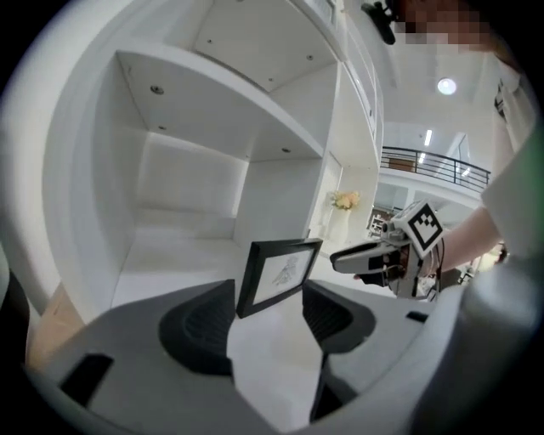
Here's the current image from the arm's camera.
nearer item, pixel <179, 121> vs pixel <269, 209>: pixel <179, 121>
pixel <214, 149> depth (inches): 10.2
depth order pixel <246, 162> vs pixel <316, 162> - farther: pixel <246, 162>
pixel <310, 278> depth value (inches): 11.6
